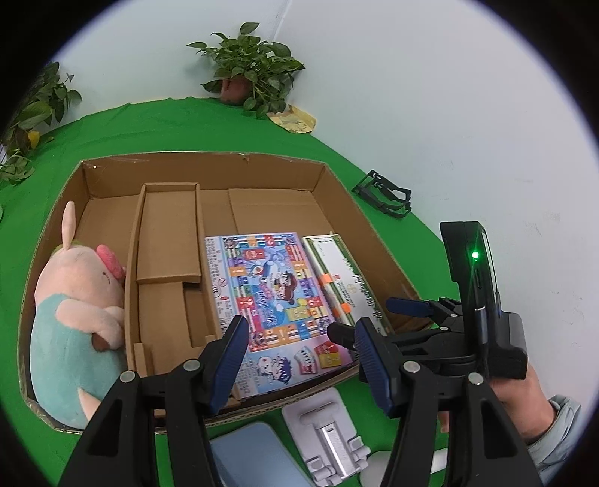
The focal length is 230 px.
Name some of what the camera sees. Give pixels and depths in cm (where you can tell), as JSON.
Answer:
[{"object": "white phone stand", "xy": [330, 438], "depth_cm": 17.0}, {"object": "pink plush pig", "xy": [75, 311]}, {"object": "large cardboard box", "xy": [337, 187], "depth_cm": 38.7}, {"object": "colourful board game box", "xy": [277, 289], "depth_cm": 23.9}]

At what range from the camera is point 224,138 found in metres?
0.53

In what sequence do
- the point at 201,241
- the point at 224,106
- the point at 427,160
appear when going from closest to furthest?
1. the point at 201,241
2. the point at 427,160
3. the point at 224,106

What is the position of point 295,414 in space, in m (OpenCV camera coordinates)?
(-0.005, 0.148, 0.183)

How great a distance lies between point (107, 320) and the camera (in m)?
0.11

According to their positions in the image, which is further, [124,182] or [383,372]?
[124,182]

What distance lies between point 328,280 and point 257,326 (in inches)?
3.94

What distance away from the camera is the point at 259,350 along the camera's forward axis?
191 mm

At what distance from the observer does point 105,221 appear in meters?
0.24

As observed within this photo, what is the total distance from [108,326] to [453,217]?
69.5 centimetres

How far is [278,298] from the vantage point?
23.2cm

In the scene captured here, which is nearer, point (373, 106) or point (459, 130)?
point (459, 130)

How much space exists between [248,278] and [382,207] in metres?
0.41

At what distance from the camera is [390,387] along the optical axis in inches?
2.57

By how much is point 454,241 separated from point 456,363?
8.4 cm

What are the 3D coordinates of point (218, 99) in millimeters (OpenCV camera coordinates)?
(-367, -703, 800)

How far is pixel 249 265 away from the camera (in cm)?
24.8

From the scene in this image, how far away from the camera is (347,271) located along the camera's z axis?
0.936ft
